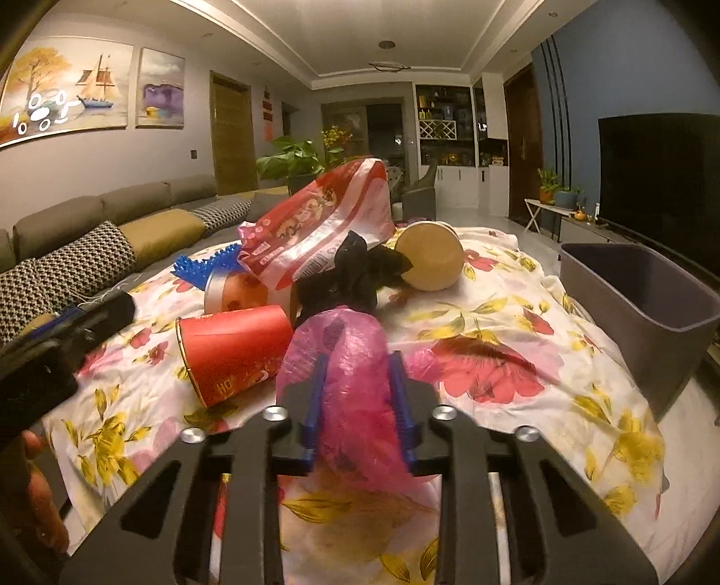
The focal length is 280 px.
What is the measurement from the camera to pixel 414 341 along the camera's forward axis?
21.5 cm

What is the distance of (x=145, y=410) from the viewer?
16.7 cm

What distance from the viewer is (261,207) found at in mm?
2086

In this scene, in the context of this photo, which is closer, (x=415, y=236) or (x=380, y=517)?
(x=380, y=517)

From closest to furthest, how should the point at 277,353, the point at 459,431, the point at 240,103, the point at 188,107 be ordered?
the point at 459,431
the point at 277,353
the point at 188,107
the point at 240,103

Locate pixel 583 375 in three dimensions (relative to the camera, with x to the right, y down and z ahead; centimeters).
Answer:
(17.0, 6.0, 15.4)

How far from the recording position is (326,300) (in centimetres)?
24.5

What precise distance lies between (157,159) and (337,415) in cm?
253.0

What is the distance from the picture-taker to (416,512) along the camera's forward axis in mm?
111

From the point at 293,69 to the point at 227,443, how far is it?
470.3 cm

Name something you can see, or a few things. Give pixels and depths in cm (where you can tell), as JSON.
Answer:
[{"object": "pink plastic bag", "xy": [346, 355], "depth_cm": 11.0}, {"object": "grey bin", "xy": [638, 306]}, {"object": "tan tub", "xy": [431, 263], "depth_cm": 26.4}]

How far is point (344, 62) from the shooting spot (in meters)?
3.258

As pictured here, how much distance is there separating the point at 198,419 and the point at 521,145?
14.393 feet

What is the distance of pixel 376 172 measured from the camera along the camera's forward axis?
248mm

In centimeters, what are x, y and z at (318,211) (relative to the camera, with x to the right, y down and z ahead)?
(-3.9, -8.2, 26.3)

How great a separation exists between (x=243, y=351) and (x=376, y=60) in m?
4.828

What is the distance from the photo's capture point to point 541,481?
0.145 ft

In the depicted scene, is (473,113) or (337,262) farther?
(473,113)
